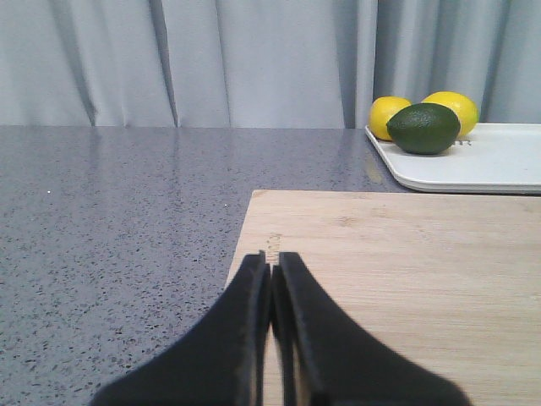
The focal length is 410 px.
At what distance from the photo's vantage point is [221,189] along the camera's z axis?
435 mm

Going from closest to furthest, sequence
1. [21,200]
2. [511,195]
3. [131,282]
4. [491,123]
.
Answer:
1. [131,282]
2. [511,195]
3. [21,200]
4. [491,123]

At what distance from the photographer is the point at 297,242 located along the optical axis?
29.6 cm

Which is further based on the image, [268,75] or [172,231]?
[268,75]

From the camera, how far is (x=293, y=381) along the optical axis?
8.0 centimetres

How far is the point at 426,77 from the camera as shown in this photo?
69.6cm

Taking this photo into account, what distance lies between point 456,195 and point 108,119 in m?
0.549

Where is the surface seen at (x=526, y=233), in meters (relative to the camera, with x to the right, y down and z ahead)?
(0.188, 0.037, 0.309)

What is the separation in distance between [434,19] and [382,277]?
549 millimetres

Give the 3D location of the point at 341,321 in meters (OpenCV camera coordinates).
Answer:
(0.014, 0.027, 0.081)

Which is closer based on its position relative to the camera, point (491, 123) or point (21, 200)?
point (21, 200)

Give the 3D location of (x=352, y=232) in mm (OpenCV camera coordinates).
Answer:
(60, 36, 310)

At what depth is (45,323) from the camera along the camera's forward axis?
24.0 cm

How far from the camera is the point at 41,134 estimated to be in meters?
0.643

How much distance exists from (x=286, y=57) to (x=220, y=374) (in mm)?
627

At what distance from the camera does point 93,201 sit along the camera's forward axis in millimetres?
405

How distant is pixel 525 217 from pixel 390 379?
33.1cm

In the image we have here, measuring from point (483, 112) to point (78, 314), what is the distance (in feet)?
2.229

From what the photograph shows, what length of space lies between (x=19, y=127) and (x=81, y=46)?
180mm

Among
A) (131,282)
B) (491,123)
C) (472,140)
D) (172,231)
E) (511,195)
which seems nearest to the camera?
(131,282)

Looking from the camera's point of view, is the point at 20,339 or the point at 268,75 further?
the point at 268,75

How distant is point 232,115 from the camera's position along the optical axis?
0.685 meters

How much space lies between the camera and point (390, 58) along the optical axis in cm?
67.6
